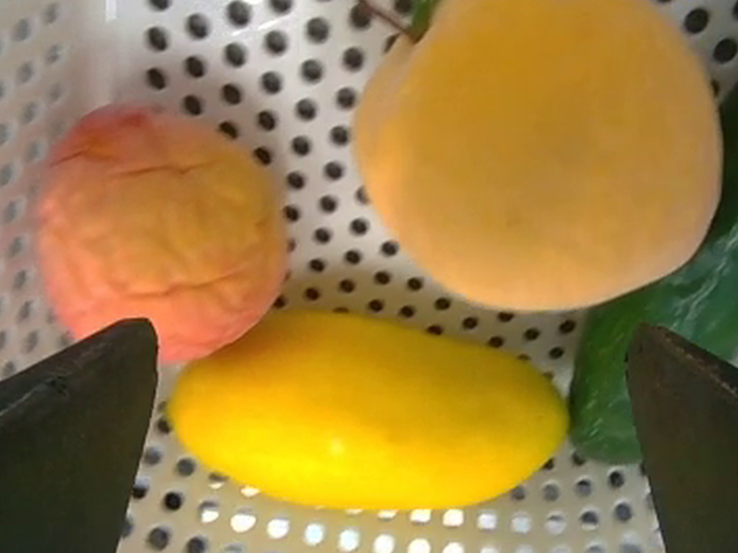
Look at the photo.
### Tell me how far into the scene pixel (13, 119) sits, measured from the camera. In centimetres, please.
20.1

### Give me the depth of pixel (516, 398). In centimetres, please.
24.2

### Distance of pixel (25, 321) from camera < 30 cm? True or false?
True

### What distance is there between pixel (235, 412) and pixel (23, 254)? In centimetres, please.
7.2

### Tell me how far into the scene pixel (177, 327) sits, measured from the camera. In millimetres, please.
202

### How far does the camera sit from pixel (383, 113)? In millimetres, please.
174

